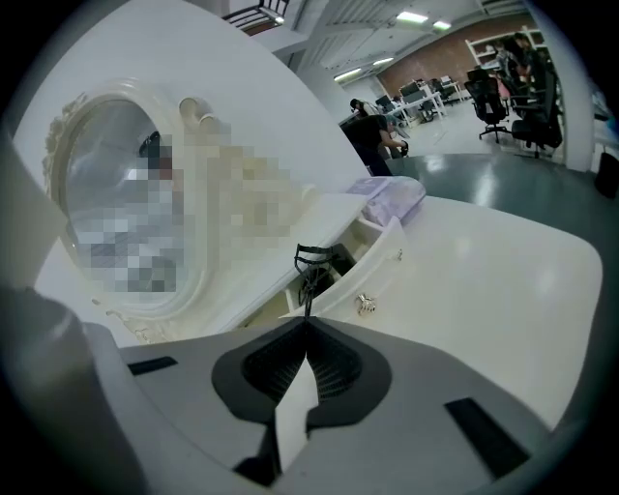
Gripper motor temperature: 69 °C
### Are the camera and the small open drawer at pixel <384, 258> more than 8 cm apart? Yes or no?
yes

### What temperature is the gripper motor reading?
69 °C

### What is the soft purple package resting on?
The white dressing table

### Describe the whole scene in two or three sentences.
A gripper holds a black eyelash curler over a white dressing table with an open drawer and an ornate oval mirror. A soft purple package sits at the back of the table. Behind it is a large office-like room with desks, black chairs and a few people.

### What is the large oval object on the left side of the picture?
A mirror with an ornate frame

### What's nearer the camera in this picture, point <223, 249> or the small metal knob at pixel <366, 304>?
the small metal knob at pixel <366, 304>

